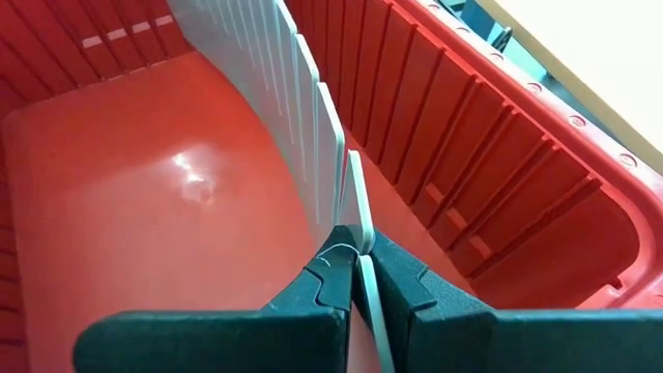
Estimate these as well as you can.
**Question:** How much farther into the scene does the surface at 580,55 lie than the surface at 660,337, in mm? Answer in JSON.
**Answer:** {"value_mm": 438}

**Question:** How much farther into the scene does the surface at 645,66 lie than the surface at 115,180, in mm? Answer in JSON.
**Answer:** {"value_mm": 141}

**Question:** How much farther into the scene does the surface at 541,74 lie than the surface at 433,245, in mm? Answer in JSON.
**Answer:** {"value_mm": 208}

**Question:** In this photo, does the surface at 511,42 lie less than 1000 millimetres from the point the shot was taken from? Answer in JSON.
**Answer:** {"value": true}

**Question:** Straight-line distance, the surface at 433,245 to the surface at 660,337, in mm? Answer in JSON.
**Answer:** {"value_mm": 261}

